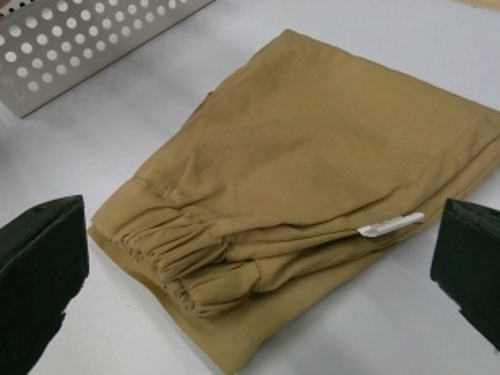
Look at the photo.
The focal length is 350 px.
Grasp planning: width of the tan garment at column 325, row 145? No need to be exact.
=> 21 cm.
Now determine: the tan garment at column 325, row 145 or the small white label, which is farther from the camera?
=> The tan garment.
What's the spatial distance between the small white label at column 377, row 229 and the tan garment at column 325, row 145? No need to be exact.
=> 7 cm.
